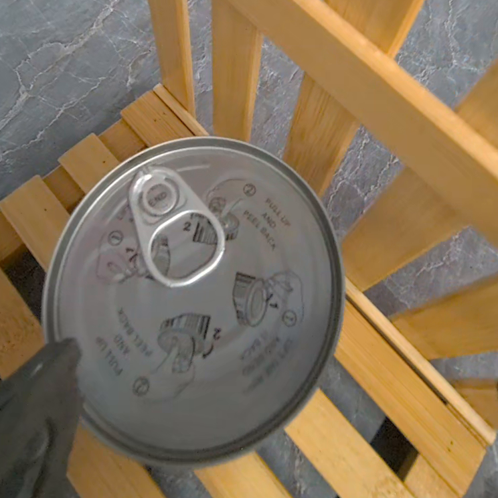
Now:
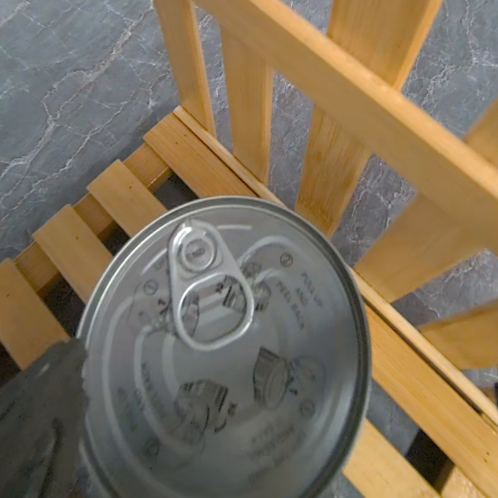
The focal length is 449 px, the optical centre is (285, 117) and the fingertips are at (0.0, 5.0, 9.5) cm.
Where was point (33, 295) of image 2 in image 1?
out of view
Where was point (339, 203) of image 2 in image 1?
[319, 184]
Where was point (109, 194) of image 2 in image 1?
[81, 168]
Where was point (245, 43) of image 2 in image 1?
[236, 7]
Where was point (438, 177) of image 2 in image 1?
[426, 148]
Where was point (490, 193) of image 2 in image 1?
[478, 161]
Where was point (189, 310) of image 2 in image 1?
[159, 252]
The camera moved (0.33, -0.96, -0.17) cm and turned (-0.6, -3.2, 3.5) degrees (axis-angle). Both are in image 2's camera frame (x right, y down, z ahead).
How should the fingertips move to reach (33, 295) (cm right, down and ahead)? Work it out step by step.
Match in image 1: out of view, so can't triangulate
Depth ~ 19.4 cm
Right of the camera ~ -10.9 cm
Down from the camera ~ 7.2 cm
From the fingertips = (right, down, depth) - fingertips = (-10.9, 7.2, 19.4) - (0.0, 5.0, 9.5) = (-10.9, 2.2, 9.9) cm
Is that point where the fingertips would close? no
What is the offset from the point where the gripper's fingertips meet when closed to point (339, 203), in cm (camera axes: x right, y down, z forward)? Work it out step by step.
Match in image 1: (319, 184)
Lens distortion: small
With the camera's turn undone = (319, 184) rotated by (0.6, 3.2, -3.5) degrees = (348, 177)
Shift in y = 177 - 203 = -26 px
Pixels from centre = 177 - 117 = 60 px
Depth = (focal length * move down - pixels from centre * move ahead) / shift = (449 * (-0.96) - 60 * (-0.17)) / (-26) = (-431.04 - (-10.2)) / (-26) = -420.84 / (-26) = 16.2 cm
Right of the camera ~ 2.0 cm
Down from the camera ~ 2.9 cm
From the fingertips = (right, down, depth) - fingertips = (2.0, 2.9, 16.2) - (0.0, 5.0, 9.5) = (2.0, -2.1, 6.7) cm
Is that point where the fingertips would close? no
